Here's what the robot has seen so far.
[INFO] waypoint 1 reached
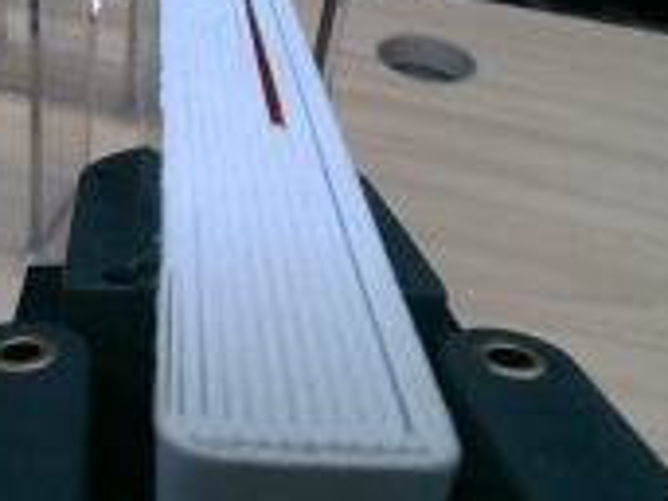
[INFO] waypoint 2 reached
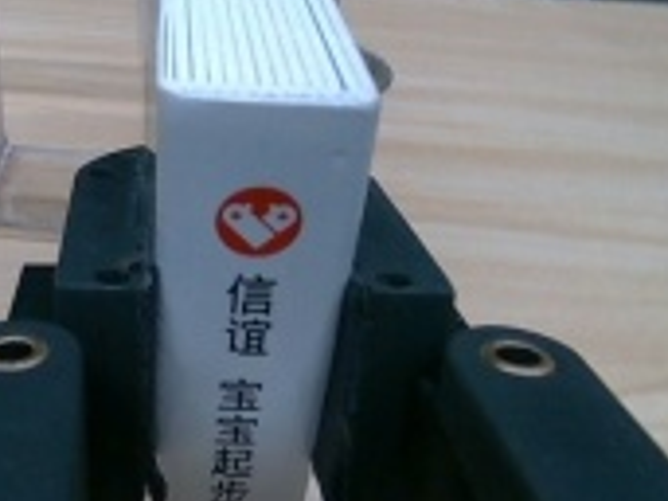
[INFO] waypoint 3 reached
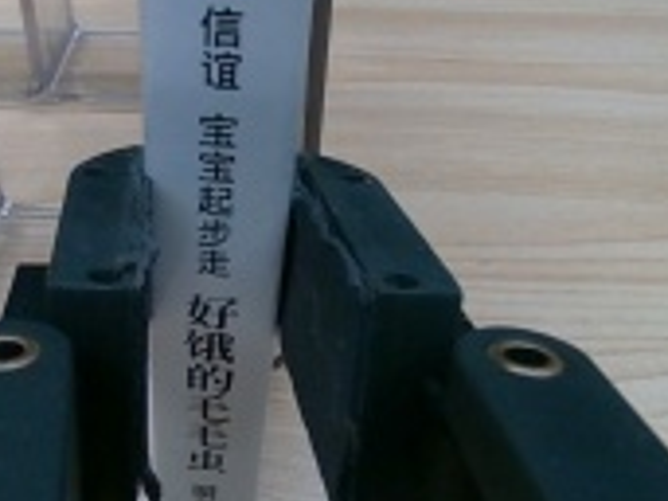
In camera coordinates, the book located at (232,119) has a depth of 85 millimeters.
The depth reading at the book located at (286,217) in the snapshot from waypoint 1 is 76 millimeters.
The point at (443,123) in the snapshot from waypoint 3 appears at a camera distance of 265 millimeters.
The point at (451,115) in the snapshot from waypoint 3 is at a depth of 267 millimeters.
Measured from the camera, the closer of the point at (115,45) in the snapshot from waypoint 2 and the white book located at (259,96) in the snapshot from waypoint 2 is the white book located at (259,96) in the snapshot from waypoint 2.
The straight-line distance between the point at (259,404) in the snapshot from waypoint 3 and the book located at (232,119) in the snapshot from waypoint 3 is 43 millimeters.
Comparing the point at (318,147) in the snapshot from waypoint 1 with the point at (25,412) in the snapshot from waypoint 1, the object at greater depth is the point at (318,147) in the snapshot from waypoint 1.
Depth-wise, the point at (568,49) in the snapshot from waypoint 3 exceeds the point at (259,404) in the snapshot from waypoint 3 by 187 millimeters.
